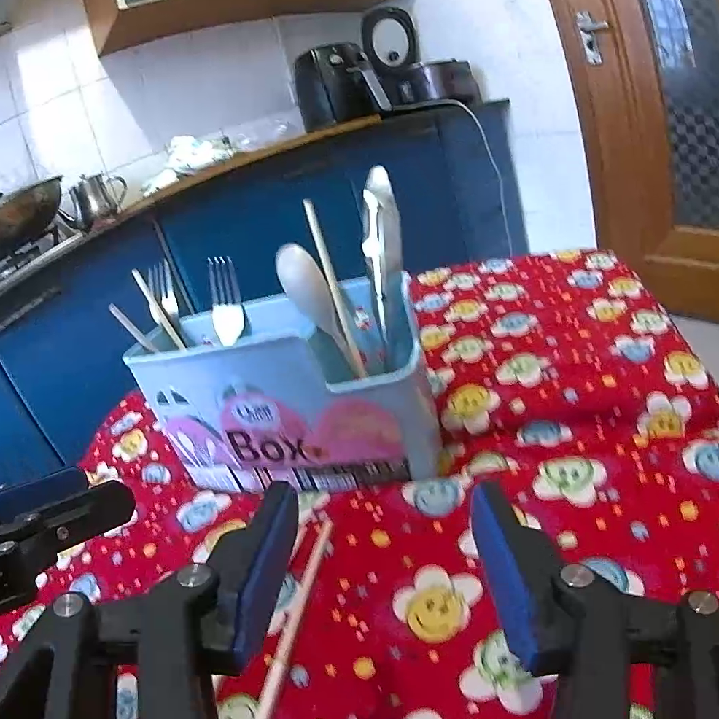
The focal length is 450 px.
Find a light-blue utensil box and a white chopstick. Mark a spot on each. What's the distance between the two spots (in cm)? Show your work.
Light-blue utensil box: at (277, 405), depth: about 24.8 cm
White chopstick: at (342, 316), depth: about 27.3 cm
Offset across the image: about 6.3 cm
Depth offset = 27.3 - 24.8 = 2.5 cm
Distance = sqrt(offset across the image^2 + depth offset^2) = sqrt(6.3^2 + 2.5^2) = 6.8 cm
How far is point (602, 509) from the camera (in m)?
0.200
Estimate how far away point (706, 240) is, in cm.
109.4
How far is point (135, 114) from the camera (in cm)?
99.6
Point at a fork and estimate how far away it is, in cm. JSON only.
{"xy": [228, 320], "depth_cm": 29.5}
